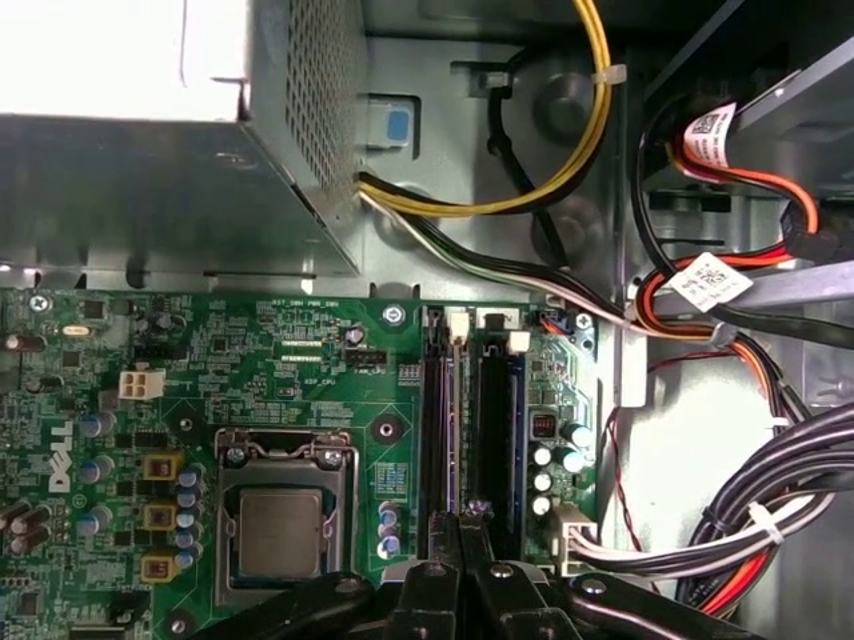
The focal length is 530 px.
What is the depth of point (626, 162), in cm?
21.3
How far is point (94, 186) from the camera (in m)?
0.088
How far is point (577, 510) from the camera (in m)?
0.189
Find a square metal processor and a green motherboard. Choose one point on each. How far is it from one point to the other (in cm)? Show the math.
Square metal processor: at (280, 547), depth ~ 19.2 cm
Green motherboard: at (211, 452), depth ~ 19.7 cm
Difference in the image plane ~ 4.3 cm
Depth difference = 19.7 - 19.2 = 0.5 cm
Total distance = sqrt(difference in the image plane**2 + depth difference**2) = sqrt(4.3**2 + 0.5**2) = 4.3 cm
